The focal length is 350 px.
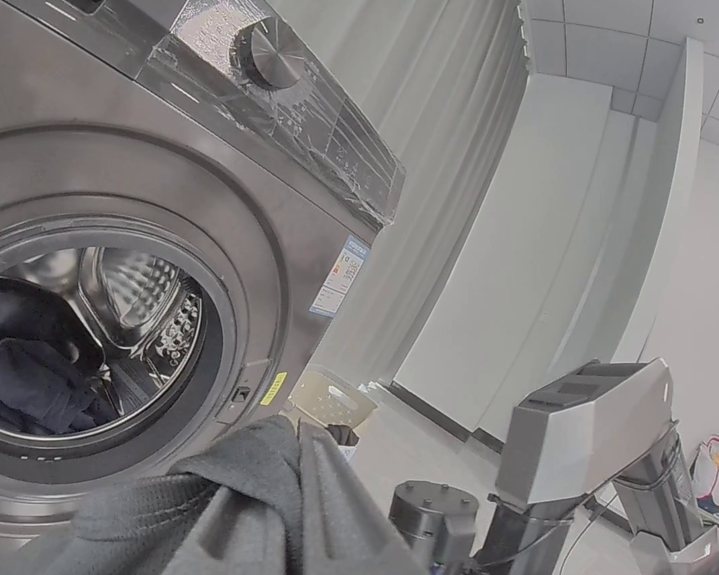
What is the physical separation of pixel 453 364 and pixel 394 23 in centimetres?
214.4

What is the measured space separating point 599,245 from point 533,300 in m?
0.639

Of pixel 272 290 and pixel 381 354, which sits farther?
pixel 381 354

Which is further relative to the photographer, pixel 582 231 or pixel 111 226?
pixel 582 231

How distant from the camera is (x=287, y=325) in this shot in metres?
0.418

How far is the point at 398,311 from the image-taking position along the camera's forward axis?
7.013ft

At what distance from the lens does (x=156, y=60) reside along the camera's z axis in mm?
171

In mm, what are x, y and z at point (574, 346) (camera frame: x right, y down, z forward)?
(1525, 438, 2349)

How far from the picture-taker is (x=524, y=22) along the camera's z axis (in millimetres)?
2116

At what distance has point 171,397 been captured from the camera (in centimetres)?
40.0

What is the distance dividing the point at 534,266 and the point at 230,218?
2537mm

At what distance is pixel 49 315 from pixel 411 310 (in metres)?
2.053

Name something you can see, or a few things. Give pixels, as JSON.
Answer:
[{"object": "grey cloth", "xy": [153, 534]}]

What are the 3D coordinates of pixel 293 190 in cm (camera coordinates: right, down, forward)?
(-6.3, -9.4, 32.3)

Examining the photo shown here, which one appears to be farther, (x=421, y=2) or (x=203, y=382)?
(x=421, y=2)

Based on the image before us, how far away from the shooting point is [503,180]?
2.537m

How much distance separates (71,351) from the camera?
18.86 inches

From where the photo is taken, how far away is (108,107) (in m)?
0.164
